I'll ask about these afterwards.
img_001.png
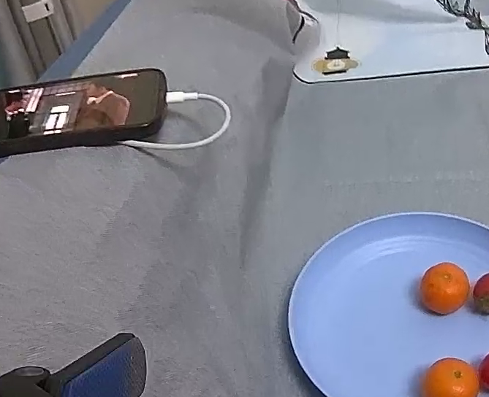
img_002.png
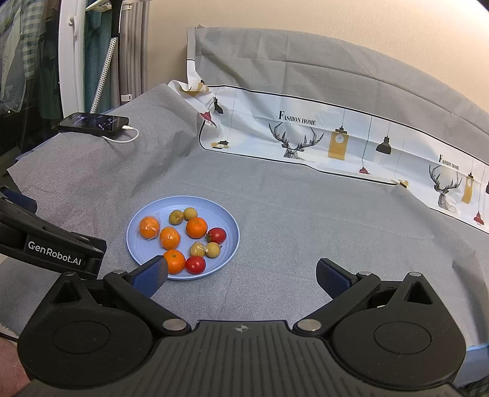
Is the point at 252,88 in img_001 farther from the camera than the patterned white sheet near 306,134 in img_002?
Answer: No
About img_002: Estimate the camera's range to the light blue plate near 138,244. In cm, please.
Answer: 36.4 centimeters
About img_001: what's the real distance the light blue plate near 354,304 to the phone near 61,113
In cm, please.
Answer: 26.0 centimeters
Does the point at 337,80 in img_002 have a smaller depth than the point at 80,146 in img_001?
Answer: No
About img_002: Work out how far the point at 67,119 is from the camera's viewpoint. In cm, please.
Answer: 36.8 centimeters
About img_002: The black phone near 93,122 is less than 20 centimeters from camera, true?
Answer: No
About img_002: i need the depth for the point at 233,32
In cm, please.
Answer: 64.9 centimeters
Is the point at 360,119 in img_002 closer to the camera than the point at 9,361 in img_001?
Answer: No
